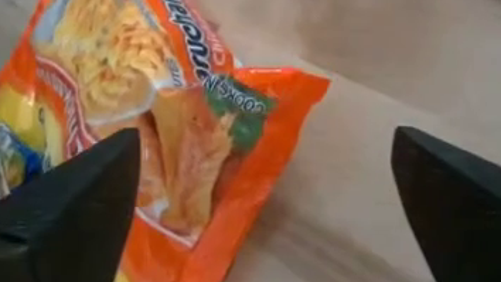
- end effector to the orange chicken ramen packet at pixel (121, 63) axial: 48 millimetres
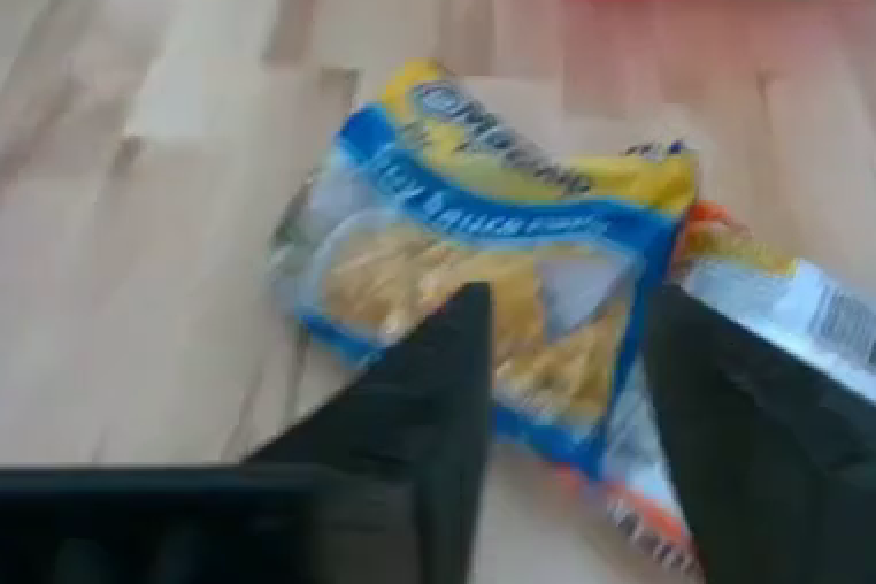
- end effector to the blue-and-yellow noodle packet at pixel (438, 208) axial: 119 millimetres
